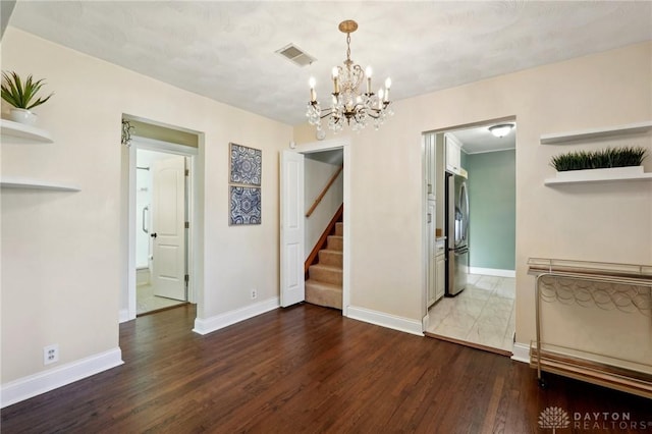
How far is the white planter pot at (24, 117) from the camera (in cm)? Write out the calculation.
Edge pixels: (9, 114), (36, 118)
Physical size ≈ 17.8 cm
Size in the image = √((36 − 9)² + (118 − 114)²) = 27 px
Focal length ≈ 290 px
Distance = focal length × physical size ÷ size in the image = 290 × 17.8 ÷ 27 = 191.2 cm
